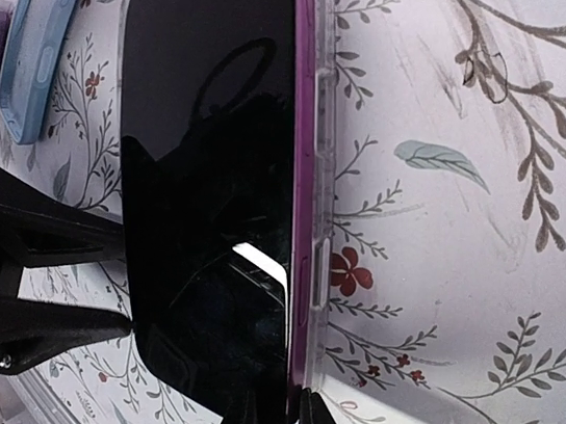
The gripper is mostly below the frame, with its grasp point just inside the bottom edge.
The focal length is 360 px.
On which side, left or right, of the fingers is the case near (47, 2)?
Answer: left
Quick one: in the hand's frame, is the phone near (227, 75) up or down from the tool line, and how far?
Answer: 8.6 cm up
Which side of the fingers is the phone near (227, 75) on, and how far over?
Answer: 1.2 cm left
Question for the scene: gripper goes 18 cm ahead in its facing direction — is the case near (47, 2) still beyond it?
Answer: no
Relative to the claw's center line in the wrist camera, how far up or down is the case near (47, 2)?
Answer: 14.1 cm up
